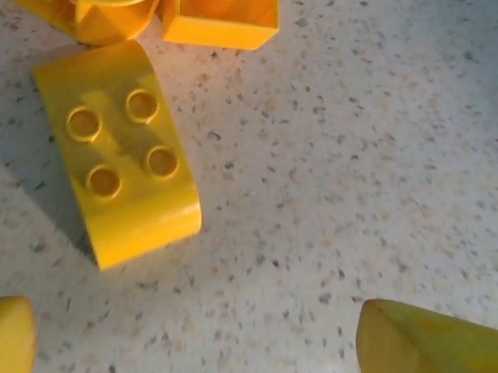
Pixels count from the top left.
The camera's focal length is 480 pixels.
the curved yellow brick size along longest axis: 6 cm
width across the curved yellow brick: 3 cm
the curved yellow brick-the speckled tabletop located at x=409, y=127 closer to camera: the curved yellow brick
